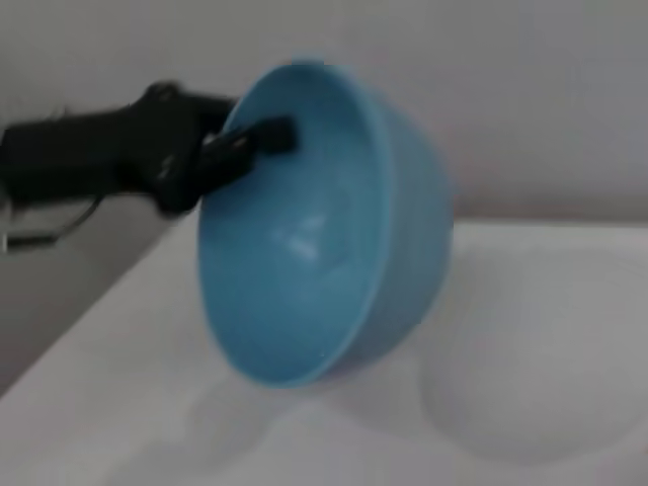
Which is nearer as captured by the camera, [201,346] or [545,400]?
[545,400]

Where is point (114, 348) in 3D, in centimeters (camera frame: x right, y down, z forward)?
(-23.0, 11.1, 65.8)

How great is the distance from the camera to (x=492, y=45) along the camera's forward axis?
0.430 m

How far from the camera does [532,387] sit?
379 millimetres

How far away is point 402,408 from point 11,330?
1018 mm

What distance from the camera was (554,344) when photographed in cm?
39.4

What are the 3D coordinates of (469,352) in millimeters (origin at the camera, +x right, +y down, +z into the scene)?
(95, 74, 421)

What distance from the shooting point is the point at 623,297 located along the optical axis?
15.55 inches

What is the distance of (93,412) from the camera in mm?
583

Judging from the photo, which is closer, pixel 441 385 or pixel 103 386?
pixel 441 385

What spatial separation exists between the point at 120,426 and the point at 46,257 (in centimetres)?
73.8

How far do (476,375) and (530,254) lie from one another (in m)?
0.112

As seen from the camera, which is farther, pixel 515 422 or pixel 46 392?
pixel 46 392

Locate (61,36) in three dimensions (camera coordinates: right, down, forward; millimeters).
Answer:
(-292, -225, 672)

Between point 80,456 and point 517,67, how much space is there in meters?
0.478

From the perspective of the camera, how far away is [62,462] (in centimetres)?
54.6

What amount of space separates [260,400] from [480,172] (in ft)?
0.845

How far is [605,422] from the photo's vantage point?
1.111 ft

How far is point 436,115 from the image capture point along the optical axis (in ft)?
1.609

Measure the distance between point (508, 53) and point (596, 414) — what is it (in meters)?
0.244

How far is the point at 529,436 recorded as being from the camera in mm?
357
